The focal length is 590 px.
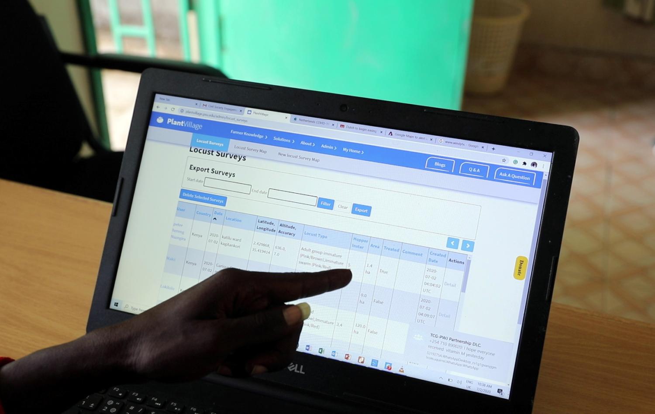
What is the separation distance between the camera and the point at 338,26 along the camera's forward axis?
2.16 m

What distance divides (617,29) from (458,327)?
320 cm

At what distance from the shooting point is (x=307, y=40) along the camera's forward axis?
2.21 m

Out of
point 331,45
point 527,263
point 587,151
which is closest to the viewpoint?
point 527,263

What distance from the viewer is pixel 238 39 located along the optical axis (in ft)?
7.45

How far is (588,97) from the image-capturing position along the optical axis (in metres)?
3.18

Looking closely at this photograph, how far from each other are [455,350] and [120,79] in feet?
9.41

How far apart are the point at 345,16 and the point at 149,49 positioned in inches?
38.0

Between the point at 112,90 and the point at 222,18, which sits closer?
the point at 222,18

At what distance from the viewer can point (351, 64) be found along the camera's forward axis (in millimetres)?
2230

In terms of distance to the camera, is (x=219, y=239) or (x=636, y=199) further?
(x=636, y=199)

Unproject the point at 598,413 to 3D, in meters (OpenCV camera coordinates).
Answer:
(0.31, 0.24, 0.67)

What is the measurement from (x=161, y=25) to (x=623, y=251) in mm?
2134

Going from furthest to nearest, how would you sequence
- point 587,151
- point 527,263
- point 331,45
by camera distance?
point 587,151, point 331,45, point 527,263

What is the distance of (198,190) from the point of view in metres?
0.66

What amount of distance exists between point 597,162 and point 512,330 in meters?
2.33

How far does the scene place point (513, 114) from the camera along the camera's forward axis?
9.77 ft

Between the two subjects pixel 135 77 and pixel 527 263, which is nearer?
pixel 527 263

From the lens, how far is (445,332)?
0.60 metres

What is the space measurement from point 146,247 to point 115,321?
0.30ft

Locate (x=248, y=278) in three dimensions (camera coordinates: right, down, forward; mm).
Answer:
(-68, 61, 503)

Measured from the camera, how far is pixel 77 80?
92.1 inches

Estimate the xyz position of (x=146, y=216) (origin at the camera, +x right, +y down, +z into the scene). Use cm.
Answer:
(-21, 1, 67)
